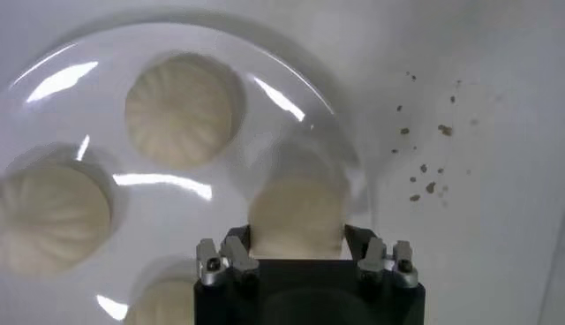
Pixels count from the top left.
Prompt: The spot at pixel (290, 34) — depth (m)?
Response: 0.249 meters

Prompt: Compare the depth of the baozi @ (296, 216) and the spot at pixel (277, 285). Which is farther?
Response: the baozi @ (296, 216)

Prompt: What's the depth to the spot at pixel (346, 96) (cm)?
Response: 25.9 centimeters

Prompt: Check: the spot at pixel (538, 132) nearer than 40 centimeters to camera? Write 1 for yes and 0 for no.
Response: 1

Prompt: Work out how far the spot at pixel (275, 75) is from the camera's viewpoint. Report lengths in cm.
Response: 22.8 centimeters

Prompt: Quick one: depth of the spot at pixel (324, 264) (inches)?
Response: 6.4 inches

